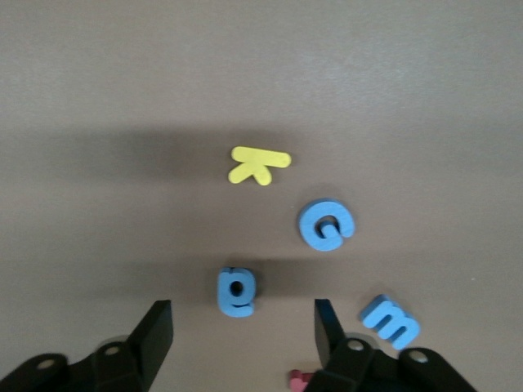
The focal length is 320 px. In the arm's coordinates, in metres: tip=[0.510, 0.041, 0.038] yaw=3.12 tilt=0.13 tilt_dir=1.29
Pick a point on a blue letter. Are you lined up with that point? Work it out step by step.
Blue letter: pixel (237, 290)
Spot straight below the gripper: (248, 275)
Error right in the picture ≈ -0.007 m
Error up in the picture ≈ -0.014 m
Picture right, in the arm's axes = (cos(yaw), sin(yaw)) = (cos(3.12), sin(3.12)) = (-1.000, 0.022)
Picture up, in the arm's axes = (-sin(yaw), cos(yaw)) = (-0.022, -1.000)
Move = error right × picture right + error up × picture up = -0.007 × (-1.000, 0.022) + (-0.014) × (-0.022, -1.000) = (0.007, 0.014) m
Goal = tip + move = (0.510, 0.041) + (0.007, 0.014) = (0.517, 0.055) m
Distance to move = √(0.007² + 0.014²) = 0.016 m
Lined up (within 0.02 m)? 0.016 < 0.02, so yes
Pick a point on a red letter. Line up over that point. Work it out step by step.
Red letter: pixel (301, 379)
Spot straight below the gripper: (248, 275)
Error right in the picture ≈ 0.037 m
Error up in the picture ≈ -0.084 m
Picture right, in the arm's axes = (cos(yaw), sin(yaw)) = (cos(3.12), sin(3.12)) = (-1.000, 0.022)
Picture up, in the arm's axes = (-sin(yaw), cos(yaw)) = (-0.022, -1.000)
Move = error right × picture right + error up × picture up = 0.037 × (-1.000, 0.022) + (-0.084) × (-0.022, -1.000) = (-0.035, 0.085) m
Goal = tip + move = (0.510, 0.041) + (-0.035, 0.085) = (0.475, 0.126) m
Distance to move = √((-0.035)² + 0.085²) = 0.092 m
Lined up before moving (within 0.02 m)? 0.092 ≥ 0.02, so no
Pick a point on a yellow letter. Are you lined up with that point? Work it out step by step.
Yellow letter: pixel (258, 165)
Spot straight below the gripper: (248, 275)
Error right in the picture ≈ 0.008 m
Error up in the picture ≈ 0.071 m
Picture right, in the arm's axes = (cos(yaw), sin(yaw)) = (cos(3.12), sin(3.12)) = (-1.000, 0.022)
Picture up, in the arm's axes = (-sin(yaw), cos(yaw)) = (-0.022, -1.000)
Move = error right × picture right + error up × picture up = 0.008 × (-1.000, 0.022) + 0.071 × (-0.022, -1.000) = (-0.010, -0.071) m
Goal = tip + move = (0.510, 0.041) + (-0.010, -0.071) = (0.500, -0.030) m
Distance to move = √((-0.010)² + (-0.071)²) = 0.072 m
Lined up (within 0.02 m)? 0.072 ≥ 0.02, so no
